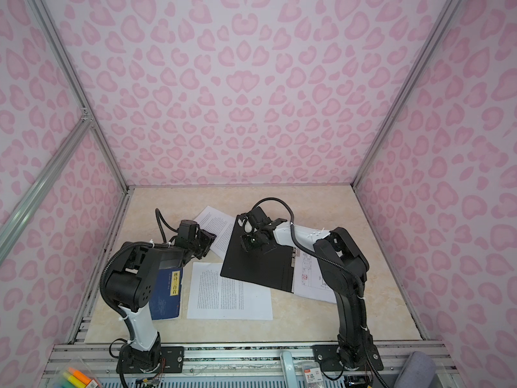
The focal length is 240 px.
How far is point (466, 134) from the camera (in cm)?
69.9
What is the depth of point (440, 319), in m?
0.79
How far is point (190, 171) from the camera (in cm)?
119.6
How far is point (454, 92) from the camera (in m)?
0.73
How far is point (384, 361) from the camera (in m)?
0.74
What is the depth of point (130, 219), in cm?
113.0
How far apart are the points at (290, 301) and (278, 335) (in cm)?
12.4
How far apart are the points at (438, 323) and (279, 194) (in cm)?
74.2
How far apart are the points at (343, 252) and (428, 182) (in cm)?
50.7
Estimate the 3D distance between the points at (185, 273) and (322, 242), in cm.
56.3
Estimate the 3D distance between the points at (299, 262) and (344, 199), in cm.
44.1
